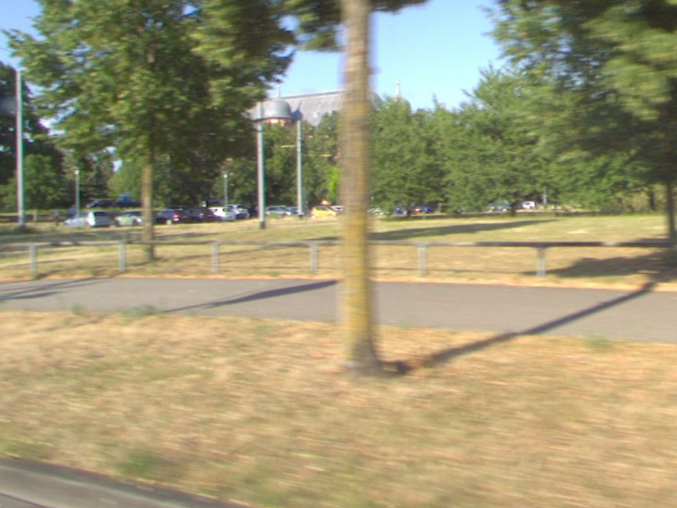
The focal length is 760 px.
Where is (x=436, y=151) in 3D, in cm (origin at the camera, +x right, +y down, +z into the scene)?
(685, -684, 5222)

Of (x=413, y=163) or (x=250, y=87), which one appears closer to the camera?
(x=250, y=87)

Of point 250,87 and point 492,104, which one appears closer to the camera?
point 250,87

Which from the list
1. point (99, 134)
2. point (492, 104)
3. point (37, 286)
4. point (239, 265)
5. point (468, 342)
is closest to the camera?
point (468, 342)

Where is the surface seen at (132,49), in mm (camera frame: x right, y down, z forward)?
(-4265, -4184, 16998)

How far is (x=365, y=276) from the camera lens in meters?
6.20

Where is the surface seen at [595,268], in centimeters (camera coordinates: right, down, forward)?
(475, 27, 1354)

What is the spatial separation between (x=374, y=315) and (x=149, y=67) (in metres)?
14.6

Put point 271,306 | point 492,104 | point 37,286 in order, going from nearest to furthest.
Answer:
point 271,306, point 37,286, point 492,104

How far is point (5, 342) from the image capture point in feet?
31.1

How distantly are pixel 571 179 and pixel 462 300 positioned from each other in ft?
101

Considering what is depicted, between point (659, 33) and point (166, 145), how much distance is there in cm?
1600

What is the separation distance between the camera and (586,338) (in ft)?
25.8

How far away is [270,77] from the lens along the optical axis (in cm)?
1979

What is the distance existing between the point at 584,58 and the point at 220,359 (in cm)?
720

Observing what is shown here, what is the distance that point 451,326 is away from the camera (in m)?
8.95

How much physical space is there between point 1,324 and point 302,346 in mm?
4654

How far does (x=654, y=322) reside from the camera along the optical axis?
8444 mm

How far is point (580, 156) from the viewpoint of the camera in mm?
12566

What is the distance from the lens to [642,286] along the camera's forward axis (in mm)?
10883

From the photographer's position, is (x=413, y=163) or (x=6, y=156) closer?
(x=413, y=163)

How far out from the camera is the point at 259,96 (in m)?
18.3

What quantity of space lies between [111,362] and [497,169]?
37.0m
